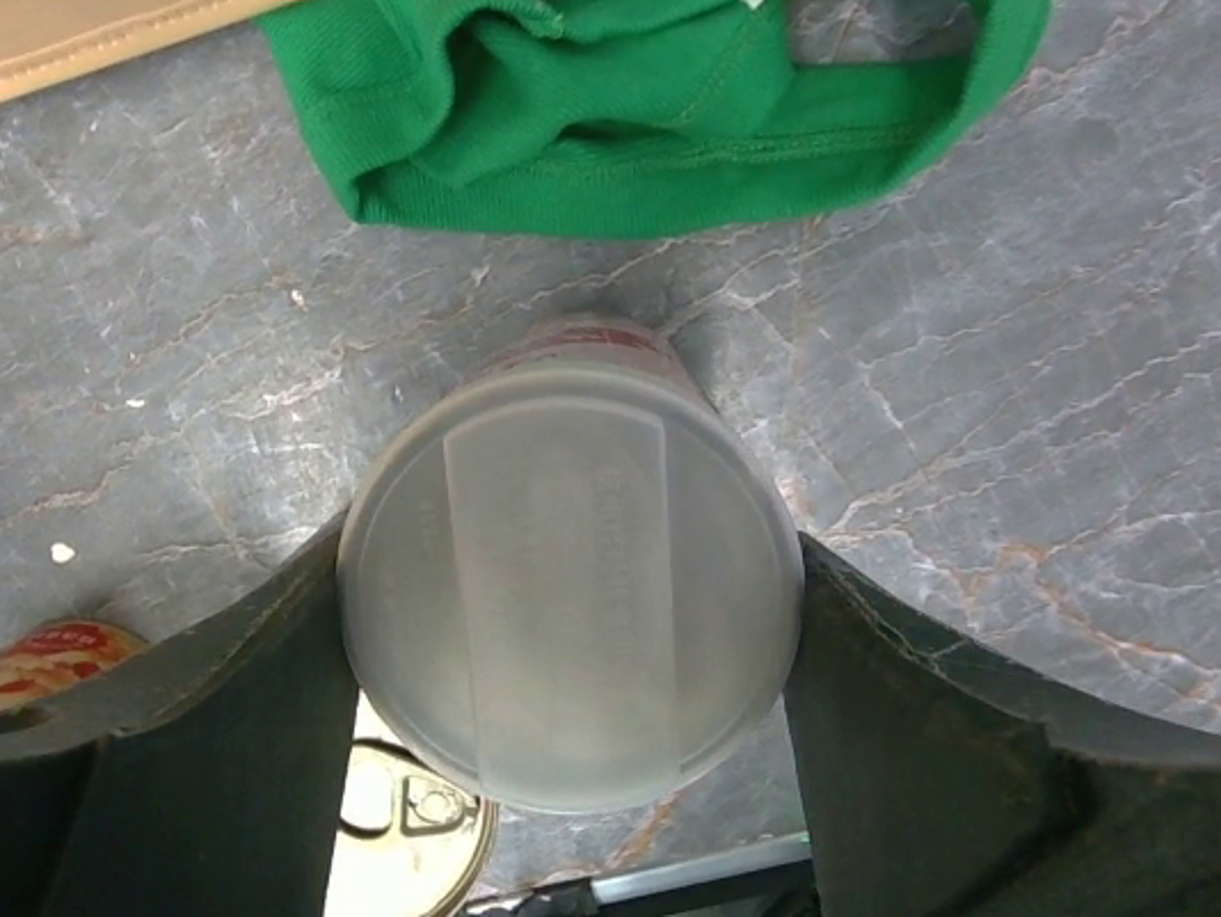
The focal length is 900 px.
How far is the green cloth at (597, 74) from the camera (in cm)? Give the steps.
Actual span ≈ 18.4 cm
Opposite edges: (282, 74), (1020, 74)
Span in the image = 1020 − 282 = 738 px
Distance = focal length × actual span / span in the image = 900 × 18.4 / 738 = 22.4 cm
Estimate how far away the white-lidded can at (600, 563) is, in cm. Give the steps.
Actual span ≈ 6.4 cm
Opposite edges: (386, 723), (748, 455)
Span in the image = √((748 − 386)² + (723 − 455)²) = 450 px
Distance = focal length × actual span / span in the image = 900 × 6.4 / 450 = 12.8 cm
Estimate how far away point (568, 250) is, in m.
0.253
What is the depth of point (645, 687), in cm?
12.5
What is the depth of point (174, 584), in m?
0.277
